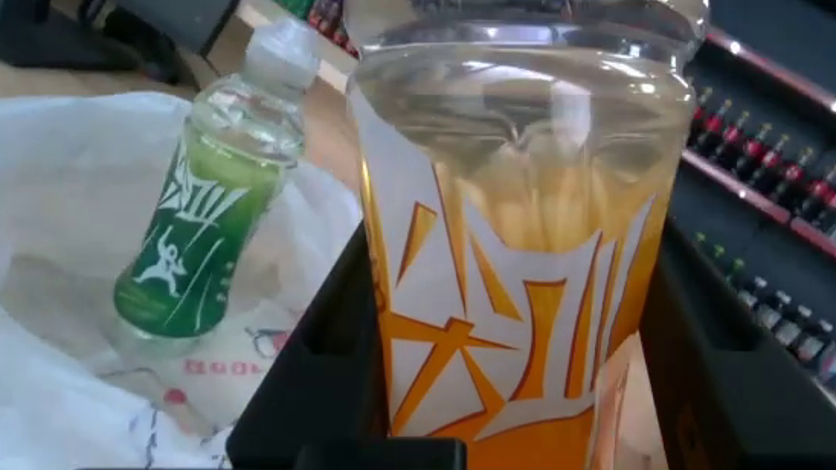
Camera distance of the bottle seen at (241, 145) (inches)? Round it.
Estimated at 11 in.
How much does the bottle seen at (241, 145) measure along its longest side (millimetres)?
Roughly 232 mm at its longest.
